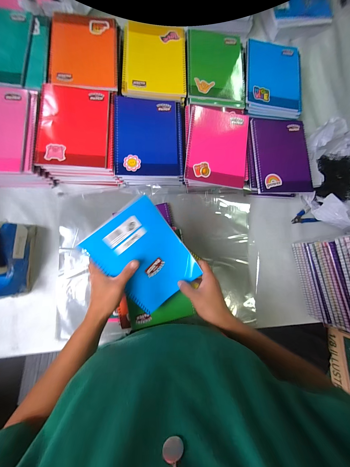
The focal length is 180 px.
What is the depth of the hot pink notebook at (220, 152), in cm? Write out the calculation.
Edges: (220, 109), (213, 185)
Actual span ≈ 18.9 cm
Span in the image = √((220 − 213)² + (185 − 109)²) = 76 px
Depth = focal length × actual span ÷ span in the image = 180 × 18.9 ÷ 76 = 44.8 cm
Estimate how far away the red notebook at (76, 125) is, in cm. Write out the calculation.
Edges: (71, 87), (72, 166)
Actual span ≈ 18.1 cm
Span in the image = √((72 − 71)² + (166 − 87)²) = 79 px
Depth = focal length × actual span ÷ span in the image = 180 × 18.1 ÷ 79 = 41.2 cm
